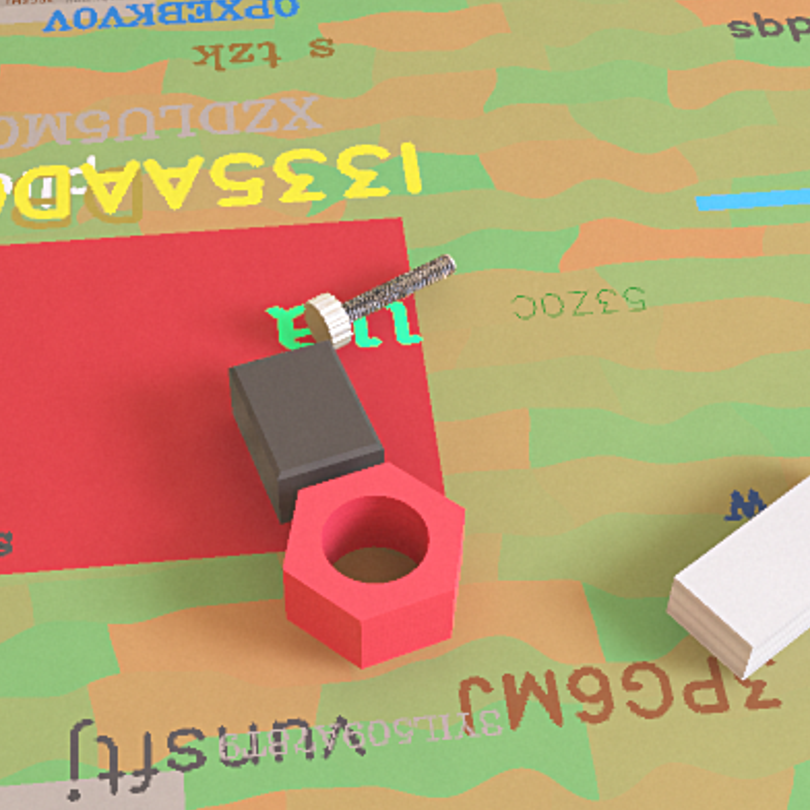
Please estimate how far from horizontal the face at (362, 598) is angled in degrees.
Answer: 0 degrees
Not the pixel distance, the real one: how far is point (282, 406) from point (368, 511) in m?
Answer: 0.035 meters
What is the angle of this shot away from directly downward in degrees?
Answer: 40 degrees
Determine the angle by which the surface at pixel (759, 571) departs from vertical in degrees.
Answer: 90 degrees
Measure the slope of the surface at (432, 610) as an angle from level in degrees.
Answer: 90 degrees
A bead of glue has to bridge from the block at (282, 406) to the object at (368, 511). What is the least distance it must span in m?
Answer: 0.005 meters
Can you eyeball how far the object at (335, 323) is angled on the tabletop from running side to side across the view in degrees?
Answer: 34 degrees
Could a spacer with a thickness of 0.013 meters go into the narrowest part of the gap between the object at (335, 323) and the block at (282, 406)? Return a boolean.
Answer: False
